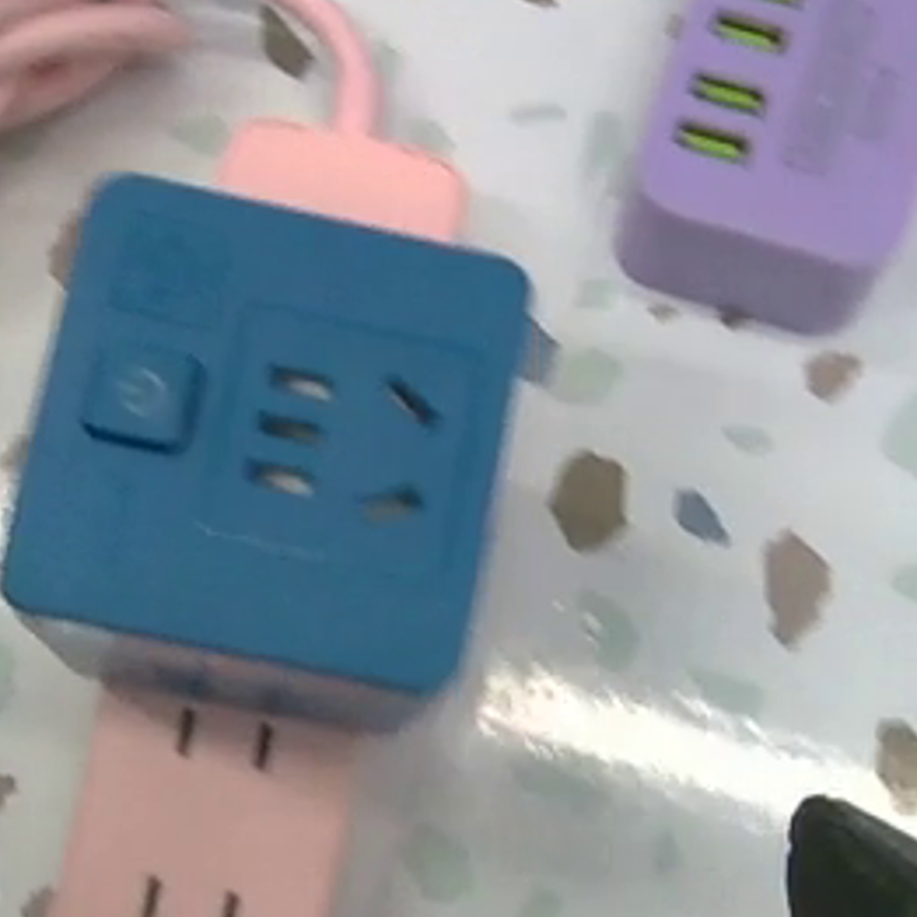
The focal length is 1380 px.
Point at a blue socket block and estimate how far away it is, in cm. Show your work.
Pixel: (267, 446)
Endpoints: (41, 410), (490, 503)
Size in pixels = √((490 − 41)² + (503 − 410)²) = 459 px
Physical size ≈ 5.7 cm
Distance = focal length × physical size / size in pixels = 1380 × 5.7 / 459 = 17.1 cm
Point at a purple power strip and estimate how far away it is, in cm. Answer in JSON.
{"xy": [834, 1], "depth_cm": 23.9}
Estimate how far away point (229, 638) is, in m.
0.169
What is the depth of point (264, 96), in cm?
27.5
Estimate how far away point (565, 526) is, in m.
0.258
